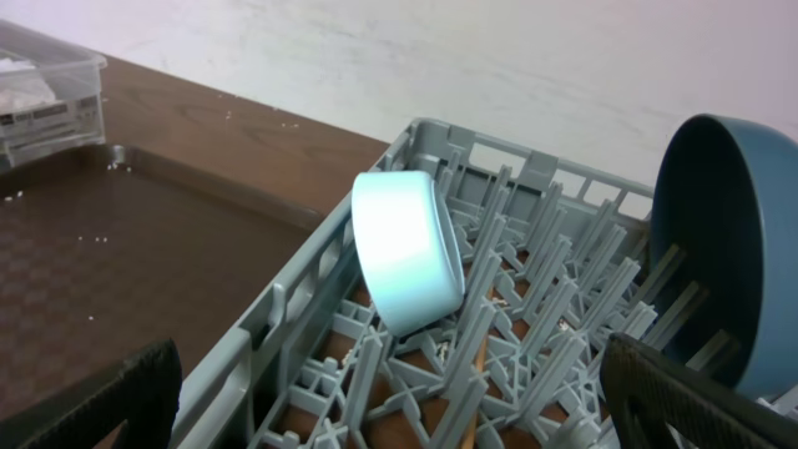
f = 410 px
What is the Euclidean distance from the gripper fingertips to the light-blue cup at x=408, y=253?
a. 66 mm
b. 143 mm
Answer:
b
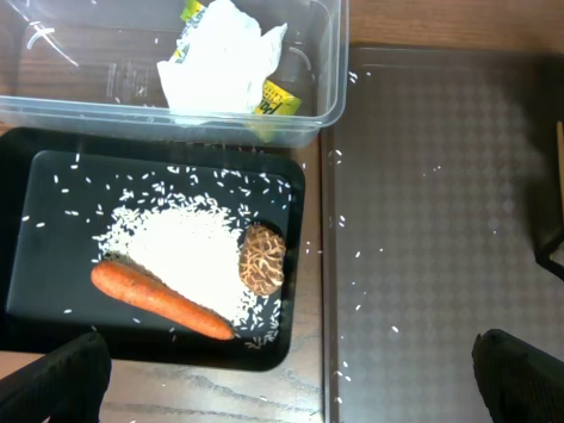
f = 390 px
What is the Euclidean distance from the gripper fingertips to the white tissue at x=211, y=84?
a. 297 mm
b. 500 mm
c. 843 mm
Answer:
a
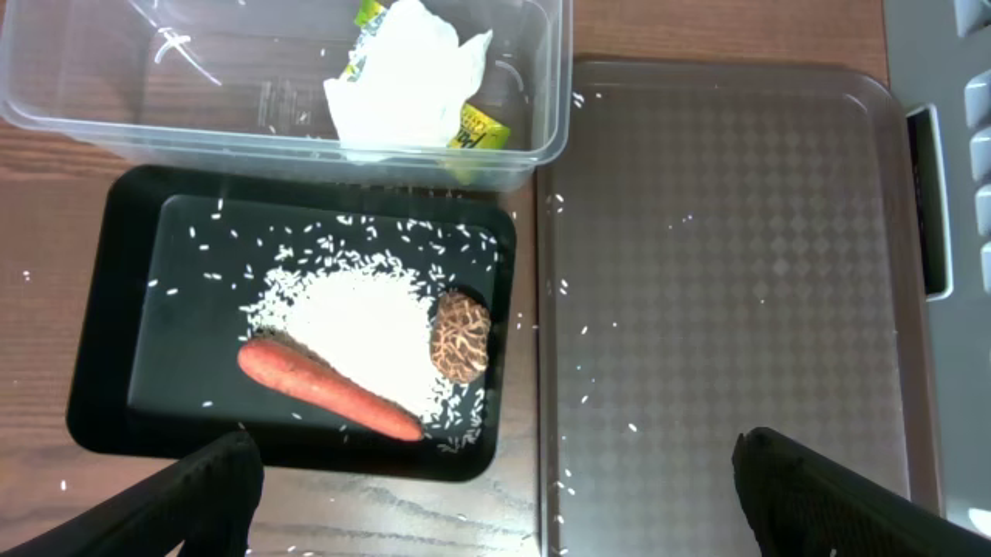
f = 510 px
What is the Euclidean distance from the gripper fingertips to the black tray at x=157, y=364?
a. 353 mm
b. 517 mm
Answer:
a
